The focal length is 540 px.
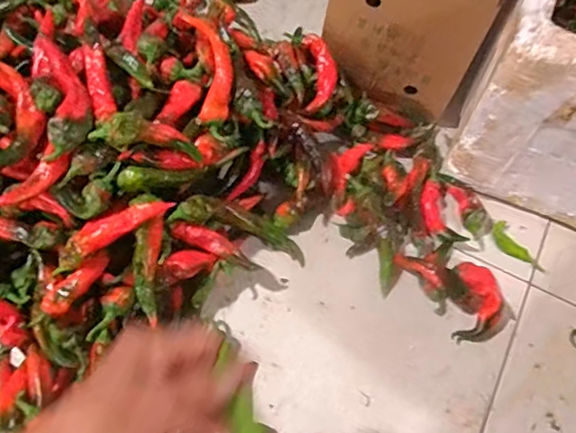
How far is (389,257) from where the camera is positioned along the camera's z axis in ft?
2.018

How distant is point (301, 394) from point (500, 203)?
13.51 inches

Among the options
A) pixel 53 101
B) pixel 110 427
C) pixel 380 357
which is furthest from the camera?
pixel 380 357

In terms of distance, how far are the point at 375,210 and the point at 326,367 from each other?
0.182m

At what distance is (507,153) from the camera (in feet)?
1.960

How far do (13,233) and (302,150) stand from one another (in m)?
0.318

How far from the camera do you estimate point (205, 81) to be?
0.568 meters

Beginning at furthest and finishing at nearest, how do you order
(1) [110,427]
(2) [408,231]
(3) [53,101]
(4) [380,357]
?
(2) [408,231]
(4) [380,357]
(3) [53,101]
(1) [110,427]

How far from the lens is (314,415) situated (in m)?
0.557

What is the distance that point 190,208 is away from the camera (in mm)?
561

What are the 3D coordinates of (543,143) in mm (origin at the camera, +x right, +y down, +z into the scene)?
(269, -77, 569)

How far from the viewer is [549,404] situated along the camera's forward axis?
0.569m

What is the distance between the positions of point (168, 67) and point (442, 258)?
0.373 m

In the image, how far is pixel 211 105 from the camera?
55.3 cm

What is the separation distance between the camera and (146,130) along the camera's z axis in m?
0.510

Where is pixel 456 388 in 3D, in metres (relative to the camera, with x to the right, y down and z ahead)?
(0.179, 0.182, 0.573)

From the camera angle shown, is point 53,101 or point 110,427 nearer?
point 110,427

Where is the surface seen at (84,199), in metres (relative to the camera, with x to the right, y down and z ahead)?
(-0.199, -0.017, 0.528)

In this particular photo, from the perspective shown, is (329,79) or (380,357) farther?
(329,79)

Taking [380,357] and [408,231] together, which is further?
[408,231]

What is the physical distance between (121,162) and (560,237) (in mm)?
520

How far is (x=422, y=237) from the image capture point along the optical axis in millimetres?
637

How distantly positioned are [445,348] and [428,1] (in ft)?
1.247
